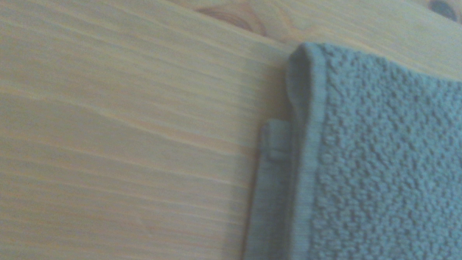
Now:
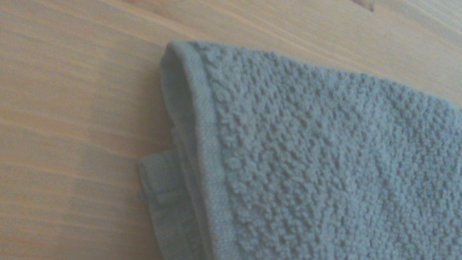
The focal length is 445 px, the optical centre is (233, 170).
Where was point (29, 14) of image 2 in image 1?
[205, 55]
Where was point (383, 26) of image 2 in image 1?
out of view
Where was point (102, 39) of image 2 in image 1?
[256, 72]
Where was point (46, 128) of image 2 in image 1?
[220, 146]
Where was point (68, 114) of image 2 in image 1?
[234, 134]
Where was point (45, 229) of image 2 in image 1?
[222, 223]
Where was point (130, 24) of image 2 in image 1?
[275, 58]
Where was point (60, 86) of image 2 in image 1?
[228, 112]
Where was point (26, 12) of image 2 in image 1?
[203, 54]
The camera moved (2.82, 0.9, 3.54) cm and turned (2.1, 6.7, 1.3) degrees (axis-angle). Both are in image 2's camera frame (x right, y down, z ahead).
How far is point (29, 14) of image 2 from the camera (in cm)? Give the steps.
In image 1: (205, 55)
Lens distortion: small
Corrected for the turn = (205, 55) rotated by (-2.1, -6.7, -1.3) degrees = (150, 72)
Disparity in x = 150 - 29 = 121 px
Pixels from centre = 150 - 233 = -83 px
Depth = (focal length * move right - pixels from centre * move ahead) / disparity = (445 * 2.82 - (-83) * 3.54) / 121 = (1254.9 - (-293.82)) / 121 = 1548.72 / 121 = 12.8 cm
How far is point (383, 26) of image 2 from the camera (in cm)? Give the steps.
In image 1: out of view, so can't triangulate
Depth ≈ 22.0 cm
